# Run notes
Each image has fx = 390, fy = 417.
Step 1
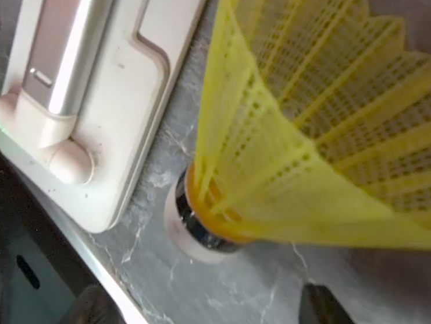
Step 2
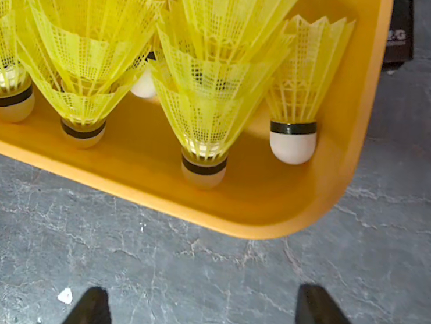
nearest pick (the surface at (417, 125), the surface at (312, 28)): the surface at (312, 28)
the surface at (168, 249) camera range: 25.1 cm
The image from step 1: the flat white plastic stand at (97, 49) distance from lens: 11.7 cm
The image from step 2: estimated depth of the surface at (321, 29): 19.0 cm
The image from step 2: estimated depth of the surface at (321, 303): 9.1 cm
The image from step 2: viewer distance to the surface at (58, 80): 18.1 cm
